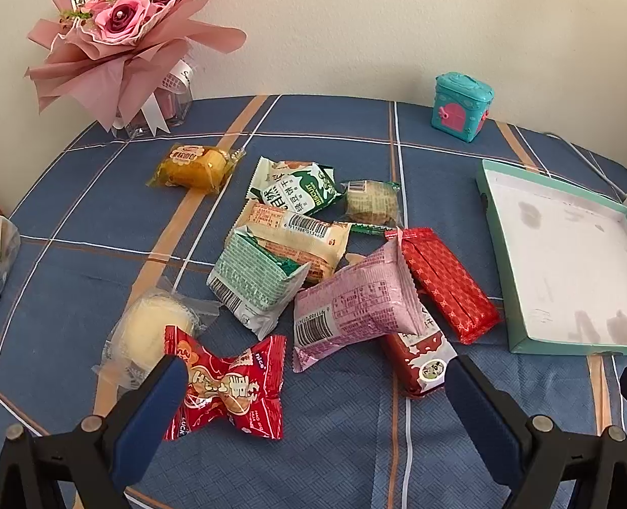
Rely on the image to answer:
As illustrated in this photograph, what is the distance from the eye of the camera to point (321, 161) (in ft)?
1.202

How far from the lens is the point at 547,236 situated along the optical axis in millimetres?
286

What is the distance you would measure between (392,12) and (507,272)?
0.425 m

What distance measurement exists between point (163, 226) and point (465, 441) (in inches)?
13.56

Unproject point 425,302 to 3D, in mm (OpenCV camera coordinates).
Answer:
(92, 39, 242)

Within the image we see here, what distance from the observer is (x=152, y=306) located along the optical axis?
0.674ft

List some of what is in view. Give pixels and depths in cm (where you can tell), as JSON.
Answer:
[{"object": "green-white packet", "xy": [255, 278], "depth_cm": 22.2}, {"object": "yellow cake", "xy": [194, 167], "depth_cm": 31.1}, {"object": "red twist-wrapped candy pack", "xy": [227, 389], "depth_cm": 17.0}, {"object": "pink packet", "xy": [354, 306], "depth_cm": 17.6}, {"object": "pink bouquet", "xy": [123, 23]}, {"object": "red patterned bar", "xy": [450, 284], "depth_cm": 23.7}]

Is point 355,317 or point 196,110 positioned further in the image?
point 196,110

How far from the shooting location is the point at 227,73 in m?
0.488

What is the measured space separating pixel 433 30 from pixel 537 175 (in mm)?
284

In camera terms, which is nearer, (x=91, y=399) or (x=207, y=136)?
(x=91, y=399)

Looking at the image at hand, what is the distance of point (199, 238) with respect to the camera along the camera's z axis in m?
0.297

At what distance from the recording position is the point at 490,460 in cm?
6.3

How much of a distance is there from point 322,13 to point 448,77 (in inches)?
8.76

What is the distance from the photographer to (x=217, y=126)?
17.47 inches

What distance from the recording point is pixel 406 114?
0.454 meters

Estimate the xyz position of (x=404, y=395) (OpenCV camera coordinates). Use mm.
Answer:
(64, 100, 198)

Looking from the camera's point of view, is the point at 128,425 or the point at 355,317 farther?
the point at 355,317
